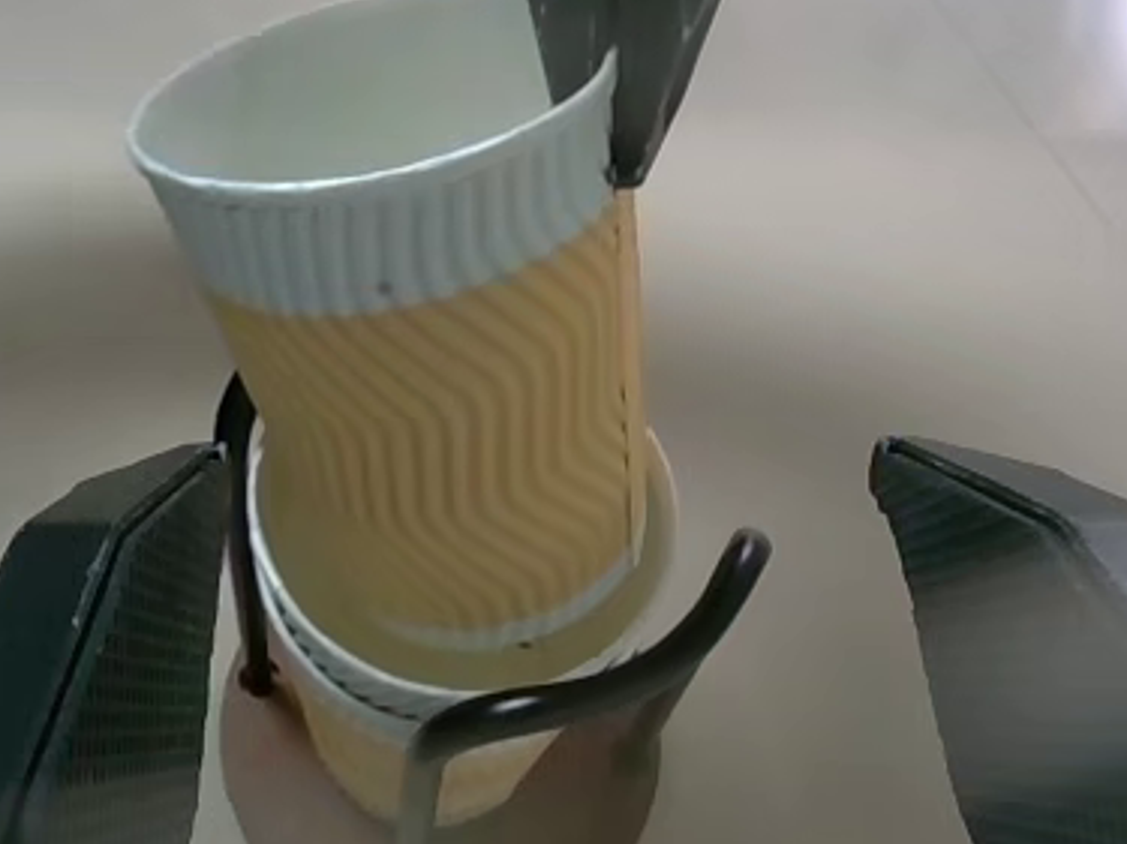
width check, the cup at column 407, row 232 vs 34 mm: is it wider Yes
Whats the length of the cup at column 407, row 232 Probably 104 mm.
